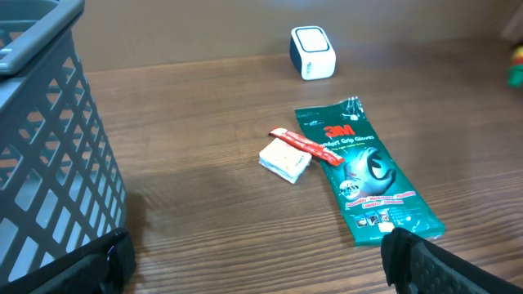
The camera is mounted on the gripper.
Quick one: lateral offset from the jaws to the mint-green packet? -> right by 0.175 metres
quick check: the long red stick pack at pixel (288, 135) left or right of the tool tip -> right
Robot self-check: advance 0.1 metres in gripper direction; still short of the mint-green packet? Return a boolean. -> true
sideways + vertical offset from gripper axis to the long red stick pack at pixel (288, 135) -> right by 0.046 metres / down by 0.124 metres
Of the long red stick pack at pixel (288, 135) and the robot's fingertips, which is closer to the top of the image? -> the long red stick pack at pixel (288, 135)
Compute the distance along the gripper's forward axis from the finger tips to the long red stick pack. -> 0.380 metres
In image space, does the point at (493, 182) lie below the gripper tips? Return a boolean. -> false
